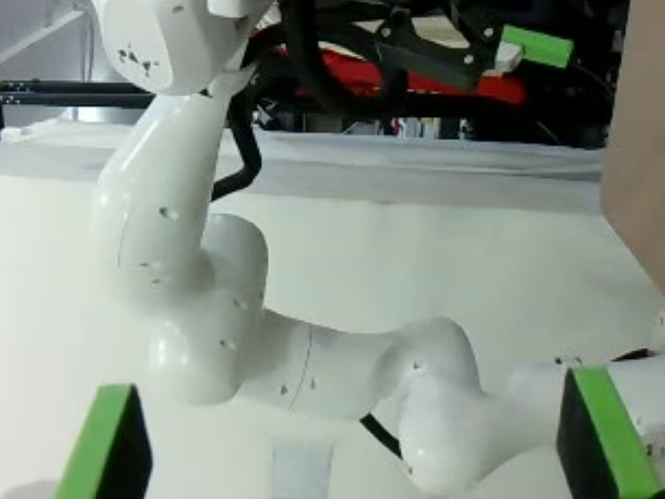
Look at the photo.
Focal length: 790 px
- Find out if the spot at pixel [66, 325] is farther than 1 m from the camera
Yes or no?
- Yes.
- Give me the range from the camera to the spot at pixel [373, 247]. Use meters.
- 1.88 m.
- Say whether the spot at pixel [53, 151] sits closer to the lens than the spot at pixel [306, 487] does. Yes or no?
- Yes.
